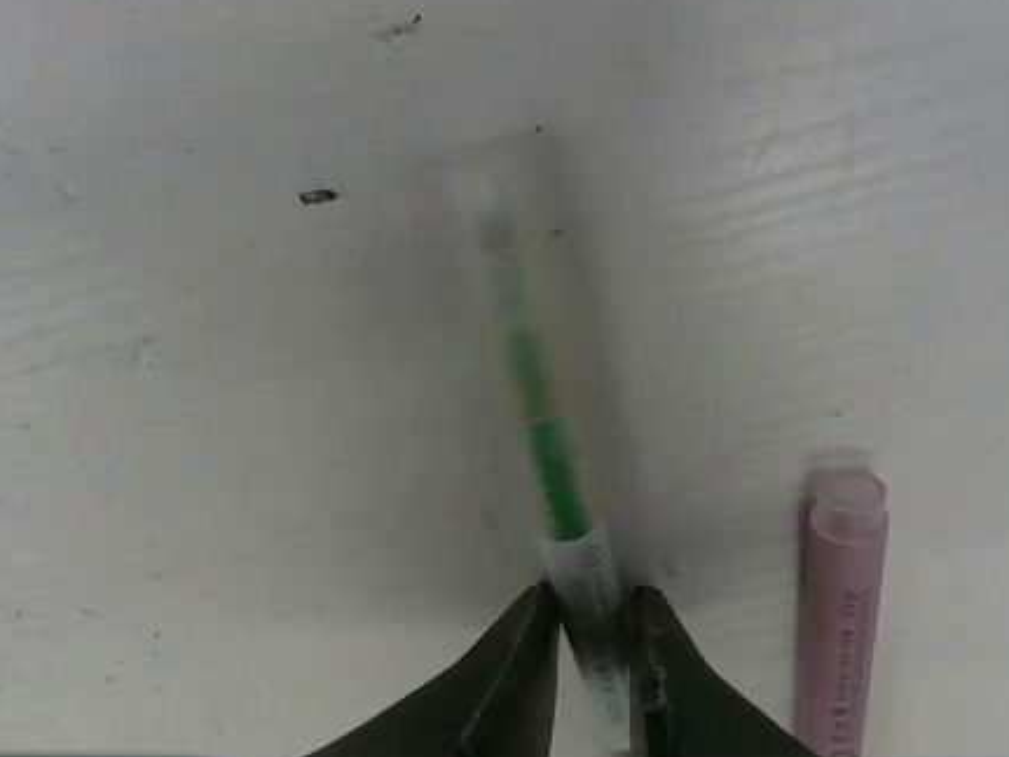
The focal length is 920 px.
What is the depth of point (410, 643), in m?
0.153
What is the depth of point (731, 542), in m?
0.143
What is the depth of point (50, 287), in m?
0.111
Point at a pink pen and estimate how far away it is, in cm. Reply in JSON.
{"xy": [846, 526], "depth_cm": 13.5}
